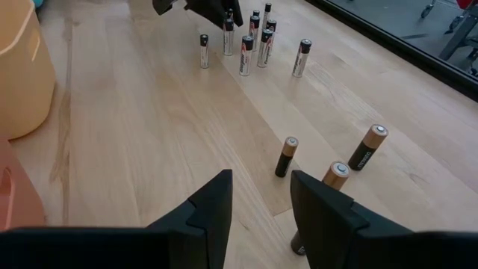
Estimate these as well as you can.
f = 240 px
### one word, left or right: which side of the small copper-topped dark battery seen at (291, 143) is the smallest battery seen at (205, 38) on in the picture?
left

### Using the smallest battery seen at (205, 38) as the anchor, which vertical direction in the image is the small copper-topped dark battery seen at (291, 143)? Answer up or down.
down

### In camera depth, does carrying the small copper-topped dark battery seen at (291, 143) to the smallest battery seen at (205, 38) take it farther from the lens or closer to the lens?
farther

